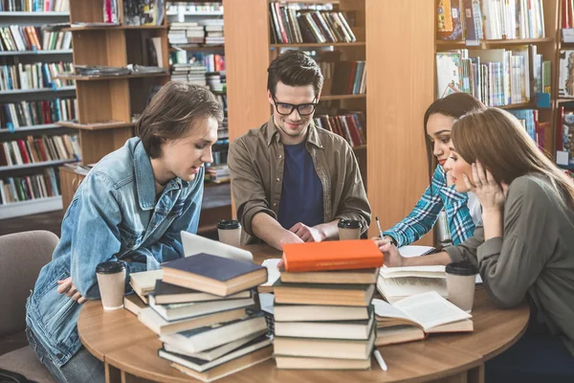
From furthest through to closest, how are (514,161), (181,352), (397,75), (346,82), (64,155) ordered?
(64,155) > (346,82) > (397,75) > (514,161) > (181,352)

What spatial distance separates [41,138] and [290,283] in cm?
596

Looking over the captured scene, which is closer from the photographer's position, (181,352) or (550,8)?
(181,352)

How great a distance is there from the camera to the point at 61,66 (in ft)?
22.4

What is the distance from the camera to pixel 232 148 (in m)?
2.61

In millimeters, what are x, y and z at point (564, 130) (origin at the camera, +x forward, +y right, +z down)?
(4246, 1732, -379)

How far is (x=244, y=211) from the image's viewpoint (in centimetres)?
246

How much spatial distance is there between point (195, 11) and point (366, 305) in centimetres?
533

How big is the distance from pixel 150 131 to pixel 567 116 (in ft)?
10.3

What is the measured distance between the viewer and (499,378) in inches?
67.7

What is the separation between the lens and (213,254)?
62.8 inches

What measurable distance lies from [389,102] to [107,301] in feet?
7.84

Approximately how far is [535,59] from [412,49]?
1.02m

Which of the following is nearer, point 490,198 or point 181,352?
point 181,352

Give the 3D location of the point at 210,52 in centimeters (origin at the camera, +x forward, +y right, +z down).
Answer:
(651, -73, -133)

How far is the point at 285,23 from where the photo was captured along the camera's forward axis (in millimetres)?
4324

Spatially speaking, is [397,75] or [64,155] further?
[64,155]

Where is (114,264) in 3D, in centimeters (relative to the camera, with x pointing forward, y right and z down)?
(170, -43, 18)

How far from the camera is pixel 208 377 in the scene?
135 cm

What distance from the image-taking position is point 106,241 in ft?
5.88

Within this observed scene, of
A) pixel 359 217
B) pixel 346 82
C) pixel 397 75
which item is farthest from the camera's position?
pixel 346 82

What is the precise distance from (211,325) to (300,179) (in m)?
1.25

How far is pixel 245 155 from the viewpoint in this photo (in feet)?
8.49
